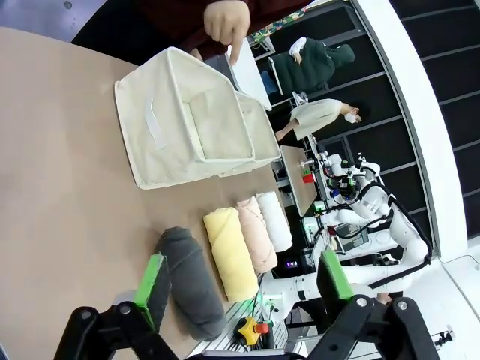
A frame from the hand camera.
**To get to the dark grey towel at pixel (x=196, y=296), which way along the depth axis does the pinkish cream towel at pixel (x=262, y=254) move, closer to the camera or farther from it?**
Closer.

**Would the yellow towel at pixel (x=222, y=223) be narrow enough to fit between fingers spread 36 mm apart?**
No.

**Which direction in the image, down or up, should the yellow towel at pixel (x=222, y=223) be moved toward the dark grey towel at pixel (x=196, y=296)?**
Down.

**For the pinkish cream towel at pixel (x=262, y=254) to reach the location of the yellow towel at pixel (x=222, y=223), what distances along the camera's left/right, up/down and forward/back are needed? (Unit: millimetres)**
Left: 102 mm, up: 110 mm and back: 146 mm.

